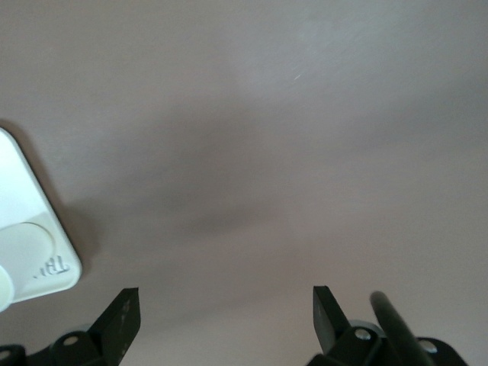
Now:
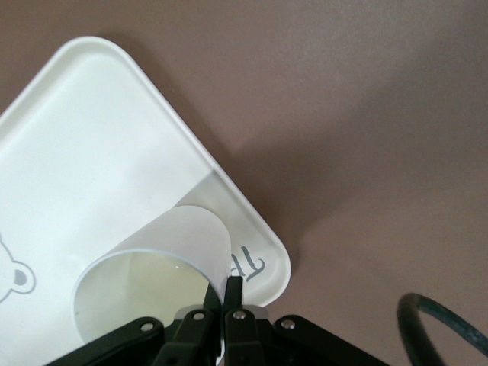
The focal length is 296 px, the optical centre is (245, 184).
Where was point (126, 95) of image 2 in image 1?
[7, 157]
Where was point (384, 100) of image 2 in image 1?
[148, 210]
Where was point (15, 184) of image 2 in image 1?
out of view
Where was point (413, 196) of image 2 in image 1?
[154, 258]
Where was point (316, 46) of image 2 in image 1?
[120, 173]
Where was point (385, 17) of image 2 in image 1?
[155, 174]
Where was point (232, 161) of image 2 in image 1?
[64, 210]
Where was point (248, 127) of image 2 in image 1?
[76, 197]
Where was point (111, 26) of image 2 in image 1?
[9, 117]
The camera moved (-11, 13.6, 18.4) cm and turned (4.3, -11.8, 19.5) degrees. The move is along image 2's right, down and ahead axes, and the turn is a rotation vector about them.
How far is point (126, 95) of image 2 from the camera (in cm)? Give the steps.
Same point in image 1: (7, 157)
Lens distortion: small
Without the rotation = (7, 157) rotated by (-4.3, 11.8, -19.5) degrees = (100, 243)
Disparity in y = 243 − 95 = 148 px
Pixels from centre = 243 − 184 = 59 px
Depth = (focal length × move down − pixels from centre × move ahead) ÷ disparity = (296 × 13.6 − 59 × 18.4) ÷ 148 = (4025.6 − 1085.6) ÷ 148 = 2940 ÷ 148 = 19.9 cm
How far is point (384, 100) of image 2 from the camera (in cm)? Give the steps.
Same point in image 1: (148, 210)
Lens distortion: small
Without the rotation = (148, 210) rotated by (-4.3, 11.8, -19.5) degrees = (228, 251)
Disparity in x = 228 − 384 = -156 px
Pixels from centre = 228 − 245 = -17 px
Depth = (focal length × move right − pixels from centre × move ahead) ÷ disparity = (296 × (-11) − (-17) × 18.4) ÷ (-156) = (-3256 − (-312.8)) ÷ (-156) = -2943.2 ÷ (-156) = 18.9 cm
